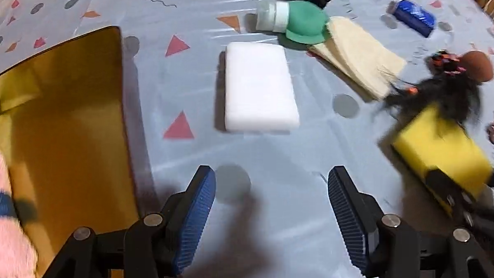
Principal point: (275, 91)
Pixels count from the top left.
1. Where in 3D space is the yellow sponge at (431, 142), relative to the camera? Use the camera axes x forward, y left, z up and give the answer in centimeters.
[20.0, -14.9, -3.6]
